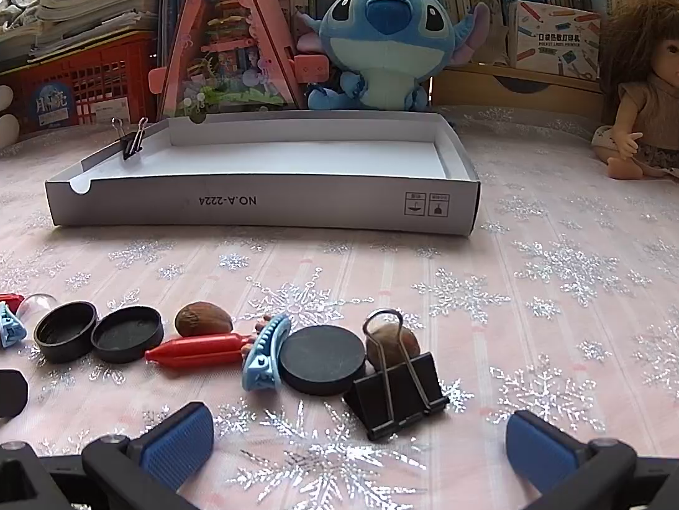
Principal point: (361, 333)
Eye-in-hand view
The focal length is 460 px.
Can you work out the 3D position of the brown nut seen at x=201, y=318 relative to the camera? Please use x right, y down, z forward and give the numbers in centimetres. (-6.6, 0.7, 18.1)
Determine the 3D coordinates of the binder clip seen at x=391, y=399 in the camera frame, defined as x right, y down, z forward, and express them in centimetres. (1.0, 3.4, 15.9)
Report the vector from the camera to the doll as three numbers in centimetres, with axes x right, y down, z forward. (34.4, -26.6, 39.5)
Identify the black disc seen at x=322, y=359 and give its position relative to the camera as x, y, z in centimetres, using the axes x right, y down, z forward. (-1.5, 2.2, 17.4)
